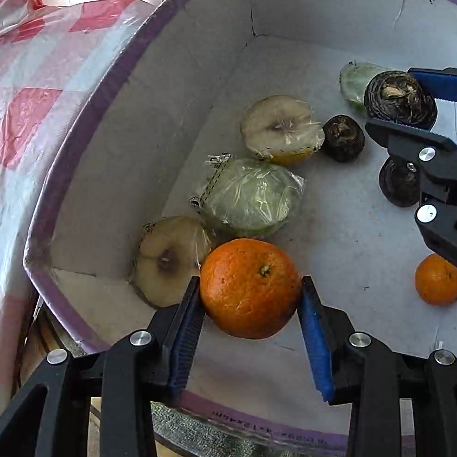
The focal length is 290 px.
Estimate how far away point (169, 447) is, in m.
0.082
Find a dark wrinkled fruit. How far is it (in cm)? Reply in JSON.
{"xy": [399, 182], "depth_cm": 19.0}
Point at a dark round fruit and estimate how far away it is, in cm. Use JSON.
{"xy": [344, 136], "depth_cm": 20.7}
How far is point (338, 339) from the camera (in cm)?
7.7
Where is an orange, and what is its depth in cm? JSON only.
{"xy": [249, 280], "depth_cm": 10.0}
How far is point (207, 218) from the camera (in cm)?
17.3
